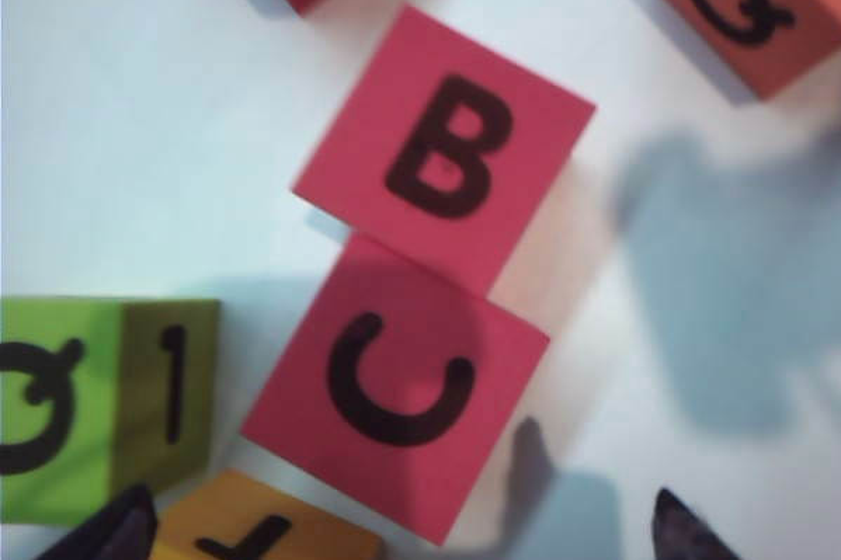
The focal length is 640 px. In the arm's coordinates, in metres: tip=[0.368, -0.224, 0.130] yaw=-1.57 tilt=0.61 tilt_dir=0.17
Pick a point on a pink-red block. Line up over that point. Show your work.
Pink-red block: at (391, 393)
Going straight down, the gripper lands at: (440, 451)
Error right in the picture ≈ -0.012 m
Error up in the picture ≈ 0.012 m
Picture right, in the arm's axes = (cos(yaw), sin(yaw)) = (cos(-1.57), sin(-1.57)) = (0.001, -1.000)
Picture up, in the arm's axes = (-sin(yaw), cos(yaw)) = (1.000, 0.001)
Move = error right × picture right + error up × picture up = -0.012 × (0.001, -1.000) + 0.012 × (1.000, 0.001) = (0.012, 0.012) m
Goal = tip + move = (0.368, -0.224) + (0.012, 0.012) = (0.380, -0.212) m
Distance to move = √(0.012² + 0.012²) = 0.017 m
Already lined up (within 0.02 m)? 0.017 < 0.02, so yes
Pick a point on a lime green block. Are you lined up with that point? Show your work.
Lime green block: at (104, 376)
Going straight down, the gripper lands at: (440, 451)
Error right in the picture ≈ -0.076 m
Error up in the picture ≈ 0.014 m
Picture right, in the arm's axes = (cos(yaw), sin(yaw)) = (cos(-1.57), sin(-1.57)) = (0.001, -1.000)
Picture up, in the arm's axes = (-sin(yaw), cos(yaw)) = (1.000, 0.001)
Move = error right × picture right + error up × picture up = -0.076 × (0.001, -1.000) + 0.014 × (1.000, 0.001) = (0.014, 0.076) m
Goal = tip + move = (0.368, -0.224) + (0.014, 0.076) = (0.382, -0.148) m
Distance to move = √(0.014² + 0.076²) = 0.077 m
Lined up (within 0.02 m)? 0.077 ≥ 0.02, so no
